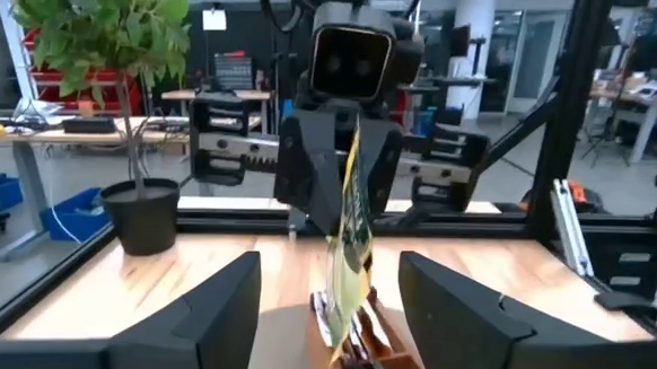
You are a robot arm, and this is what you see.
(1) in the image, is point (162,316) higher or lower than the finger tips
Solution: lower
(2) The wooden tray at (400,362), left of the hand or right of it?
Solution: right
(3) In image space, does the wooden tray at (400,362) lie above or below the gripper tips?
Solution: below
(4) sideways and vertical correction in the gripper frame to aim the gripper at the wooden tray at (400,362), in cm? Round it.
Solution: right by 7, down by 17
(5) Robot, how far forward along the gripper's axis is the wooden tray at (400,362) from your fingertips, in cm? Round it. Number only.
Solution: 14
